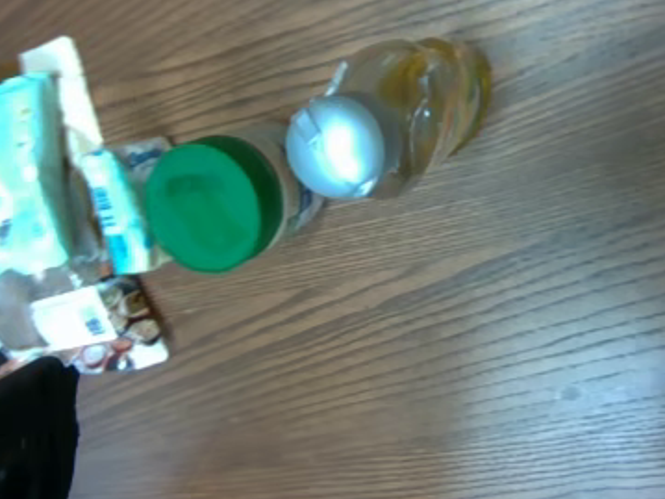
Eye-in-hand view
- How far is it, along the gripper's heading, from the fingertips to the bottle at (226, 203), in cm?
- 18.3 cm.
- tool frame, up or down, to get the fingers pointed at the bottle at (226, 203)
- Down.
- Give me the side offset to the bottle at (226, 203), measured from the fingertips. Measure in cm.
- 8.1 cm left.
